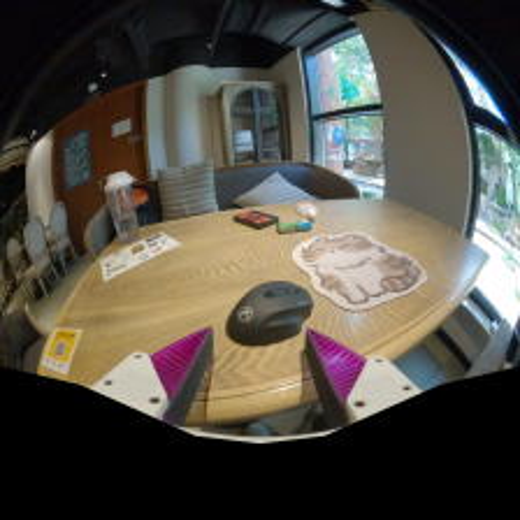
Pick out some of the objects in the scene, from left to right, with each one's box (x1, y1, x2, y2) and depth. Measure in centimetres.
1. brown leather sofa: [84, 160, 360, 260], 147.5 cm
2. white printed paper: [100, 232, 181, 281], 49.1 cm
3. clear plastic cup: [104, 172, 139, 241], 44.6 cm
4. striped pillow: [158, 160, 221, 221], 132.8 cm
5. wooden glass cabinet: [218, 81, 290, 165], 198.8 cm
6. black computer mouse: [228, 281, 313, 346], 22.2 cm
7. striped pillow: [234, 172, 316, 207], 140.3 cm
8. black red box: [234, 211, 279, 230], 56.1 cm
9. green small packet: [276, 221, 311, 234], 49.7 cm
10. cat-shaped mouse pad: [292, 232, 427, 311], 33.4 cm

